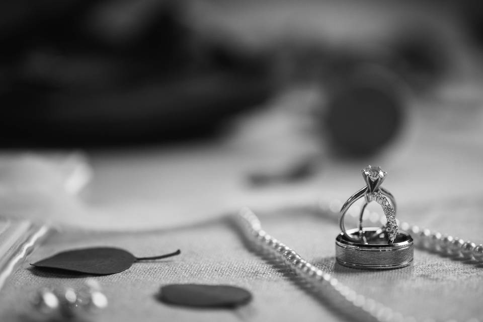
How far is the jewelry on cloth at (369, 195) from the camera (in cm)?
36.5
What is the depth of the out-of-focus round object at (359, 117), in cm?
62.9
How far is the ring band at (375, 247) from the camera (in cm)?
35.9
